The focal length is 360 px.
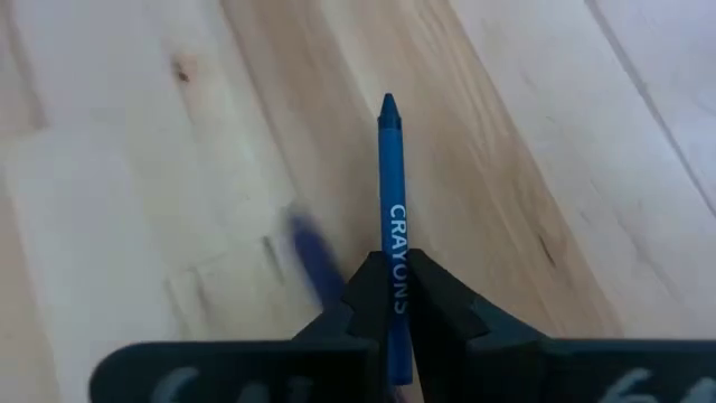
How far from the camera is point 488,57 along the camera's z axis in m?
0.127

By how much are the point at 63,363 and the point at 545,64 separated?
0.193 meters

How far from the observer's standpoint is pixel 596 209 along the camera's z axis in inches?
4.61

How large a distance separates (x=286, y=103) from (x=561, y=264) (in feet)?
0.351

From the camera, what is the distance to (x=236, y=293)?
0.395 feet

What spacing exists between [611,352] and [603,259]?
9.6 cm

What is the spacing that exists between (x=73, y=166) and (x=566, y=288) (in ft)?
0.576

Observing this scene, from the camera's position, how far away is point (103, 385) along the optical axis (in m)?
0.036

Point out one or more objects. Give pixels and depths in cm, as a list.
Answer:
- wooden table (537, 133): 12.2 cm
- blue crayon (391, 191): 10.1 cm

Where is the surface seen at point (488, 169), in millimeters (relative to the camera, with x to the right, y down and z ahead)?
(42, -12, 121)

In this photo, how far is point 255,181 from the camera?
0.412 feet

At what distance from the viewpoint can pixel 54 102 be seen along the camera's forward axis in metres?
0.135

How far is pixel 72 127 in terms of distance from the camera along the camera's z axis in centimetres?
13.3

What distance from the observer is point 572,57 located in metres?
0.126

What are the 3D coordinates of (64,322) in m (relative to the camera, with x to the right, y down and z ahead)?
(-0.101, 0.040, 0.122)
